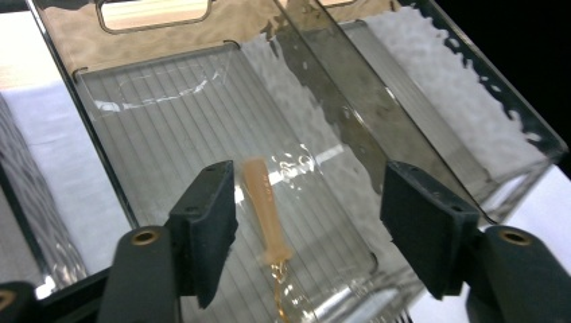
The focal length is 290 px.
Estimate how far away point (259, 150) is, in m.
0.250
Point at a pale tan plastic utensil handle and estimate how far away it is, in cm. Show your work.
Pixel: (278, 252)
Opposite edges: (254, 159), (279, 261)
Span in pixels = √((279 - 254)² + (261 - 159)²) = 105 px
True span ≈ 8.0 cm
Depth = focal length · true span / span in pixels = 290 · 8.0 / 105 = 22.1 cm
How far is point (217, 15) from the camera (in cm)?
25.9
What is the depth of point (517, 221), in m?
0.318
